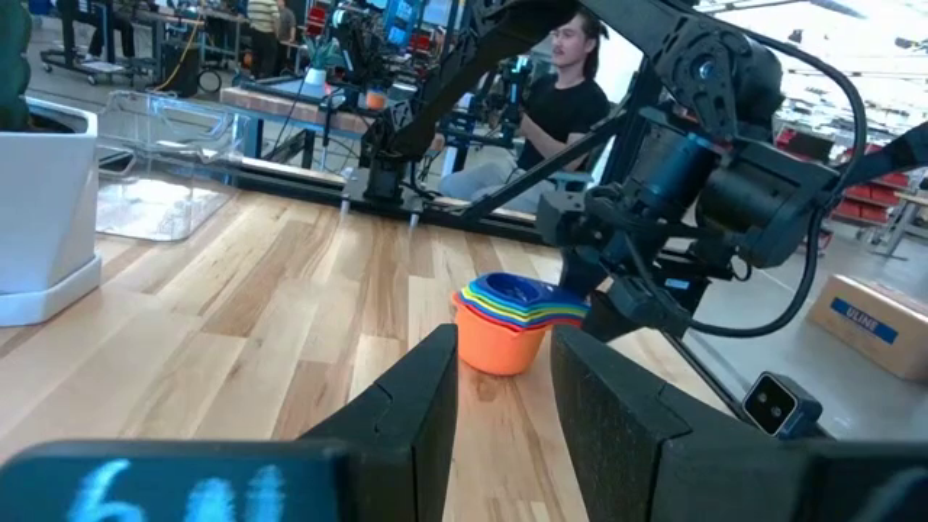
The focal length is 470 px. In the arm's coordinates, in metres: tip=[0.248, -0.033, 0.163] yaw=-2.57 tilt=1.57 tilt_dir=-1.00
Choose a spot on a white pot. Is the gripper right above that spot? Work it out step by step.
White pot: pixel (50, 261)
Going straight down, the gripper lands: below the image
Gap right in the image ≈ -0.289 m
Gap up in the image ≈ 0.214 m
Image right, in the arm's axes = (cos(yaw), sin(yaw)) = (cos(-2.57), sin(-2.57)) = (-0.841, -0.541)
Image up, in the arm's axes = (-sin(yaw), cos(yaw)) = (0.541, -0.841)
Move = gap right × image right + gap up × image up = -0.289 × (-0.841, -0.541) + 0.214 × (0.541, -0.841) = (0.359, -0.024) m
Goal = tip + move = (0.248, -0.033) + (0.359, -0.024) = (0.607, -0.057) m
Length of the move = √(0.359² + (-0.024)²) = 0.360 m
Lined up (within 0.02 m)? 0.360 ≥ 0.02, so no
